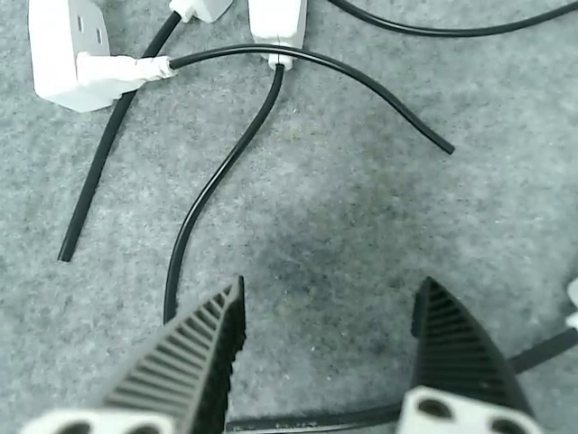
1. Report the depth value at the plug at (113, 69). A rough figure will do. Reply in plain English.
172 mm from the camera.
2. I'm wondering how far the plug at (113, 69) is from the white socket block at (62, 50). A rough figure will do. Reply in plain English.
About 22 mm, straight-line.
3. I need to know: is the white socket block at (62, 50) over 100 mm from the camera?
yes
